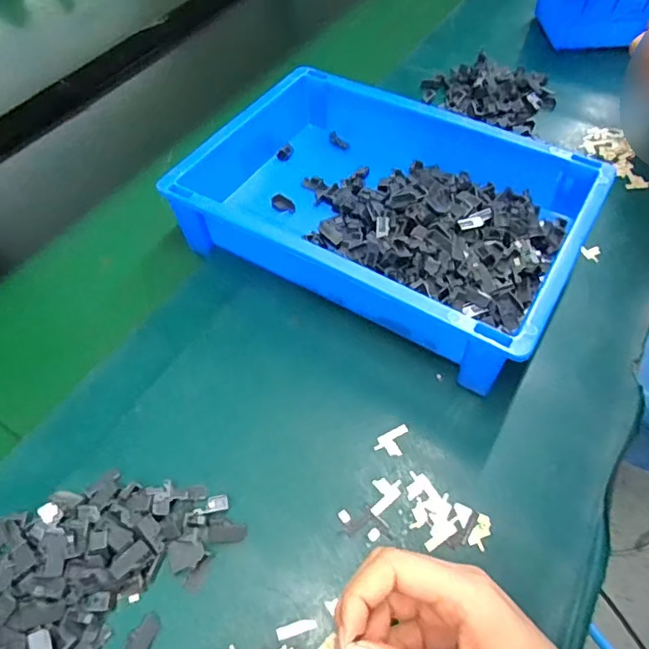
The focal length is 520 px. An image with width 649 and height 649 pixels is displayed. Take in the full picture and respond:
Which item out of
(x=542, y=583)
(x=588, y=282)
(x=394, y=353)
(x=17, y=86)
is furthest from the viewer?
(x=17, y=86)

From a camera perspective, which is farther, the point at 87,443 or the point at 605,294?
the point at 605,294

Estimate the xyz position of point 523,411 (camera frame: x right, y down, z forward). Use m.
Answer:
(0.144, 0.063, 0.376)

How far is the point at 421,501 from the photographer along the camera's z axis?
336 mm

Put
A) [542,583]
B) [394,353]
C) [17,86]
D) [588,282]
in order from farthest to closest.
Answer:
1. [17,86]
2. [588,282]
3. [394,353]
4. [542,583]

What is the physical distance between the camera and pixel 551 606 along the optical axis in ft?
0.990

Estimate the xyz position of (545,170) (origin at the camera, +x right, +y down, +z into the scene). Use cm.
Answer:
(18.7, -13.1, 43.6)

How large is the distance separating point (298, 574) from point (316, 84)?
1.391 feet

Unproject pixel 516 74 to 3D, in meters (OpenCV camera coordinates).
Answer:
(0.213, -0.278, 0.568)

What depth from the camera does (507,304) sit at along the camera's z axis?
0.386 metres

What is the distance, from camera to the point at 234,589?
0.312 metres

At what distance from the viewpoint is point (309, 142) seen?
0.525m

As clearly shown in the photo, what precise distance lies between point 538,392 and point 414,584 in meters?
0.192

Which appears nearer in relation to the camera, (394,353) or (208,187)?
(394,353)

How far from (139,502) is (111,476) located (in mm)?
29

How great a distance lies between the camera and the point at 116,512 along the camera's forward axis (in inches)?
12.63

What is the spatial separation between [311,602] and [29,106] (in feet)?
1.963

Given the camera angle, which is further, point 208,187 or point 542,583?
point 208,187

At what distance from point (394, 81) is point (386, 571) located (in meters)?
0.540

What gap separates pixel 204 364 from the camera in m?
0.392

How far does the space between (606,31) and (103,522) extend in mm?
727

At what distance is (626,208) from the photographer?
48.2cm

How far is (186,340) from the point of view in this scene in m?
0.405
